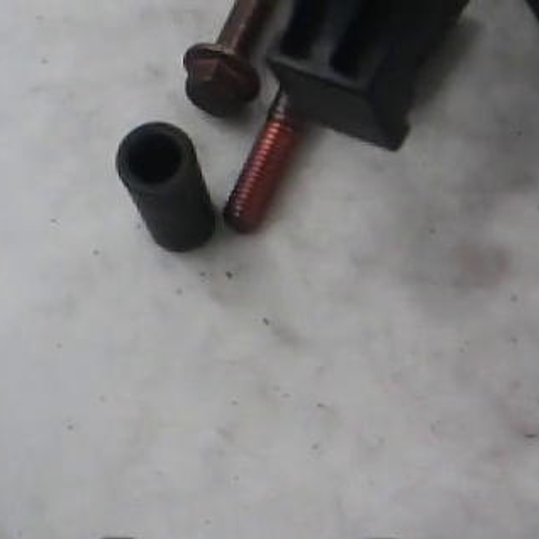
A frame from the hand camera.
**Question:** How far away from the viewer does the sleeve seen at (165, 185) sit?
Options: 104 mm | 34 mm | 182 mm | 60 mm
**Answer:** 182 mm

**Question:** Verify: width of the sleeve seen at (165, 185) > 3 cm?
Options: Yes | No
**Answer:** No

